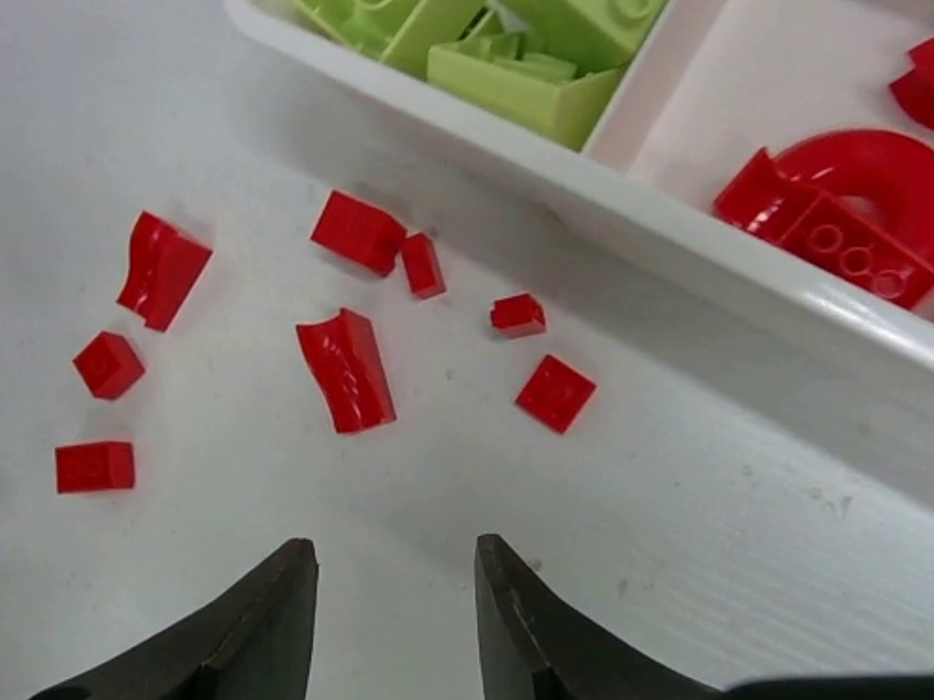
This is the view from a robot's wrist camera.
fingertip-to-red two-stud brick at [108, 365] distance:
0.14 metres.
the tiny red lego at [557, 393] horizontal offset from tool tip:
0.04 metres right.
the green block at [502, 74] distance along gripper axis:
0.08 metres.
the tiny red lego at [557, 393] distance along gripper axis:
0.06 metres.
the green block at [502, 74] side relative to gripper (left/right):
Right.
